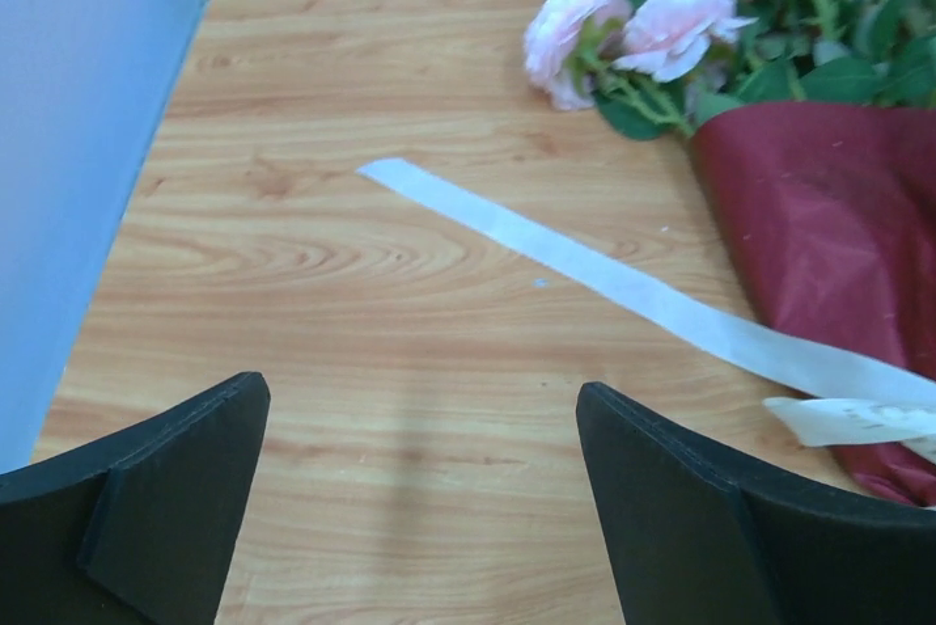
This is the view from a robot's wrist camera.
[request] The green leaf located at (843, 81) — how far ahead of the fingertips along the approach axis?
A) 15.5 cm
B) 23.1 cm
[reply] B
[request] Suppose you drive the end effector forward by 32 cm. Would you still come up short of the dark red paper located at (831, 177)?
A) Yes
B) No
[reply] B
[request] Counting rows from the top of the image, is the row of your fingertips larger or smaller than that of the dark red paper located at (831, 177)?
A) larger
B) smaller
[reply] A
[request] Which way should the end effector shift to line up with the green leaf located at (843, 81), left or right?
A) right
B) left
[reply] A
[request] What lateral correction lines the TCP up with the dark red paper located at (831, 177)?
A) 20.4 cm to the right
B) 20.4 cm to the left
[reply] A
